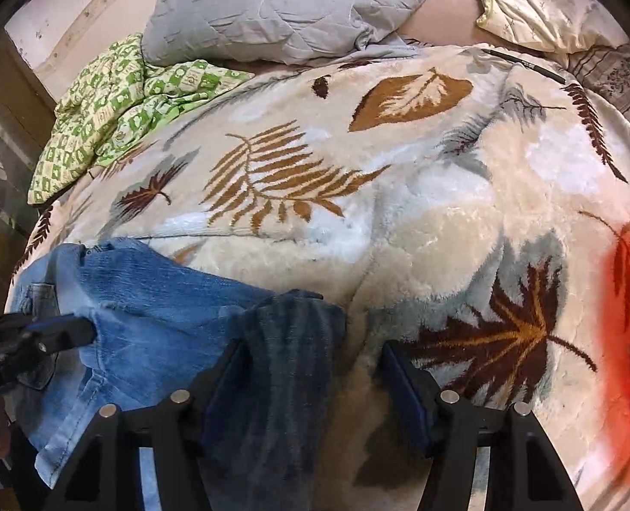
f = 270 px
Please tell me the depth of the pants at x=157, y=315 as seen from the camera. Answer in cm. 12.9cm
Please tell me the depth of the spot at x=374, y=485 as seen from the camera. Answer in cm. 7.7cm
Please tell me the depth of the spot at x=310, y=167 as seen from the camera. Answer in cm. 19.9cm
